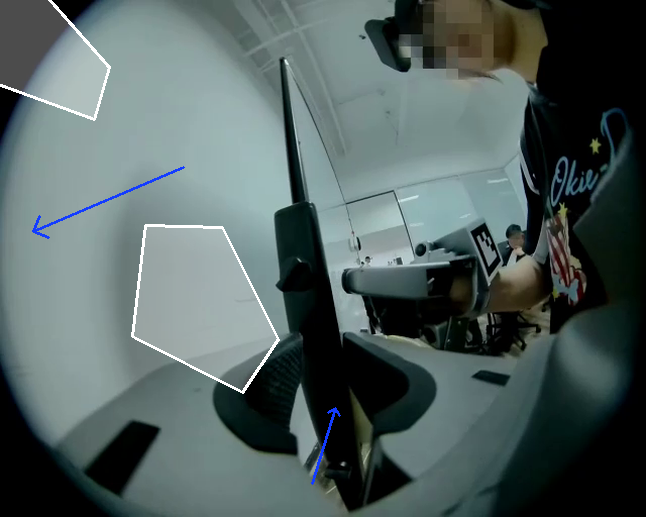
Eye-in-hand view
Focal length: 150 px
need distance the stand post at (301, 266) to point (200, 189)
The actual distance between the stand post at (301, 266) and point (200, 189) is close to 1.8 feet.
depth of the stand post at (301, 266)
The stand post at (301, 266) is at a depth of 0.3 feet.
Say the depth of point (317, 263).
The depth at point (317, 263) is 0.4 feet.
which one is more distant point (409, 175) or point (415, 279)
Of point (409, 175) and point (415, 279), the more distant from the viewpoint is point (409, 175).
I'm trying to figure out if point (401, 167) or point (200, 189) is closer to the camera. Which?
Between point (401, 167) and point (200, 189), the one that comes first in depth is point (200, 189).
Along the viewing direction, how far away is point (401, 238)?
Measured from the camera, point (401, 238) is 7.5 feet away.
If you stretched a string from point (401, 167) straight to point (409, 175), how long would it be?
In the real scene, point (401, 167) and point (409, 175) are separated by 0.7 feet, point to point.
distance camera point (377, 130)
Relative to the camera, point (377, 130) sits at a depth of 7.3 feet.
